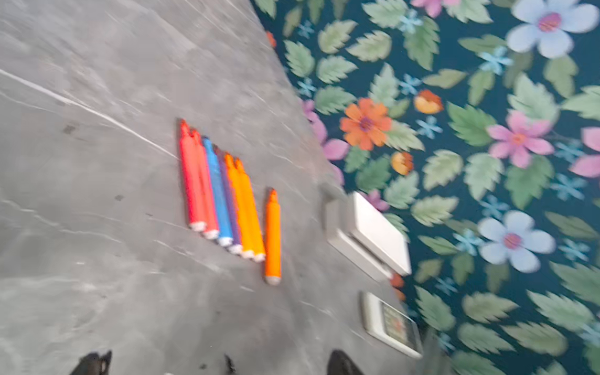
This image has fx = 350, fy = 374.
distance camera the surface at (204,68)
[m] No need to be exact. 0.46
What's the straight distance from the surface at (452,208) over to the surface at (23,231)? [m] No need to be exact. 0.63
Compared with the surface at (232,10), is the surface at (57,118) closer to the camera? True or false? True
At what distance from the camera does the surface at (452,208) appear? [m] No need to be exact. 0.67
